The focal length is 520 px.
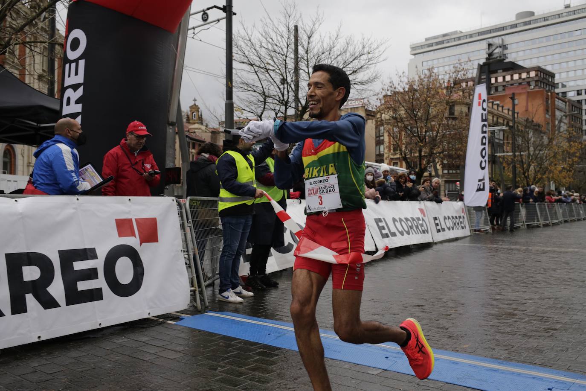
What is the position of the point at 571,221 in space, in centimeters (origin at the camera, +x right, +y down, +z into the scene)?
(1797, 167, 3328)

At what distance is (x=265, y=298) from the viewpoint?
22.3 ft

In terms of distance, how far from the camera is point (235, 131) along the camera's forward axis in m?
3.10

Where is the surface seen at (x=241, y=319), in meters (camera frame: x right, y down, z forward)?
(-0.55, 1.34, 5.54)

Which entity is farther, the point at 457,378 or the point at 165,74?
the point at 165,74

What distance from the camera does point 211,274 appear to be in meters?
7.13

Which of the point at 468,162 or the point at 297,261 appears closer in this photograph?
the point at 297,261

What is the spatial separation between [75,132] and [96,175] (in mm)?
507

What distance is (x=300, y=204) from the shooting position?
1006 cm

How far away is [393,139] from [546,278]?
35.8m

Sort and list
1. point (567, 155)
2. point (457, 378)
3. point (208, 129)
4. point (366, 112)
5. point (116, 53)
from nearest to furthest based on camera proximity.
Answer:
point (457, 378), point (116, 53), point (208, 129), point (567, 155), point (366, 112)

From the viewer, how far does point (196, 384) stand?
3.62 metres

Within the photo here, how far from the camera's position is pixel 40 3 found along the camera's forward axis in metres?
10.2

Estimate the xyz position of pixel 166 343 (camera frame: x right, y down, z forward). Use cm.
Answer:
(-115, 135, 469)

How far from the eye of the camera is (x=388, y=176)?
47.4 feet

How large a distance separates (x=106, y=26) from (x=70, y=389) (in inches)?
180

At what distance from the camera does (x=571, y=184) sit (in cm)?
7162

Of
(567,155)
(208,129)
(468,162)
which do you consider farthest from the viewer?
(567,155)

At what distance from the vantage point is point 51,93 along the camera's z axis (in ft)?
45.7

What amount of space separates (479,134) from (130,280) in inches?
598

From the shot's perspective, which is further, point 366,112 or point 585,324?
point 366,112

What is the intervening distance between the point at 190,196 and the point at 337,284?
4.81 metres

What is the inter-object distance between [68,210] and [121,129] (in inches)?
77.2
